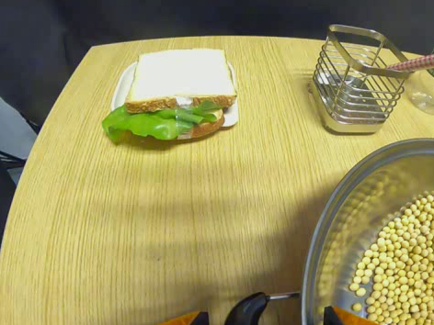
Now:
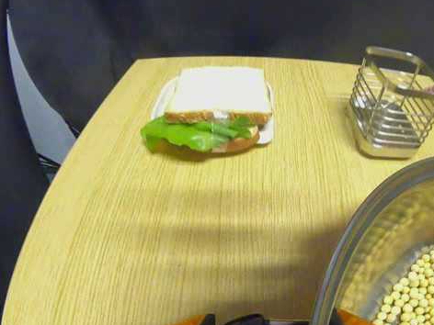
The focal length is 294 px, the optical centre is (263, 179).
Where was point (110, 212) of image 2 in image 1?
[82, 209]
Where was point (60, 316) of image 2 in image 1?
[50, 322]
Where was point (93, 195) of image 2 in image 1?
[62, 192]
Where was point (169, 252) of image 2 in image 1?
[146, 244]
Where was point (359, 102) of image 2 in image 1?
[323, 78]
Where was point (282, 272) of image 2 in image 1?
[261, 255]
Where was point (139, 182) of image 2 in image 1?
[106, 176]
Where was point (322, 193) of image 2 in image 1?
[291, 173]
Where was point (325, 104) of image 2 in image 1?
[288, 81]
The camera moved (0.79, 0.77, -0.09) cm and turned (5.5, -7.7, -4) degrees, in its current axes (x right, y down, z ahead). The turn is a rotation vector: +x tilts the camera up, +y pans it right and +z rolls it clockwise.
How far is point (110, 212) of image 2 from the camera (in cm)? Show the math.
Same point in image 1: (82, 209)
Lens distortion: too large to triangulate
Depth: about 23.5 cm
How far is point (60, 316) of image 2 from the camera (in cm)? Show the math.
Same point in image 1: (50, 322)
Lens distortion: too large to triangulate
Depth: about 16.3 cm
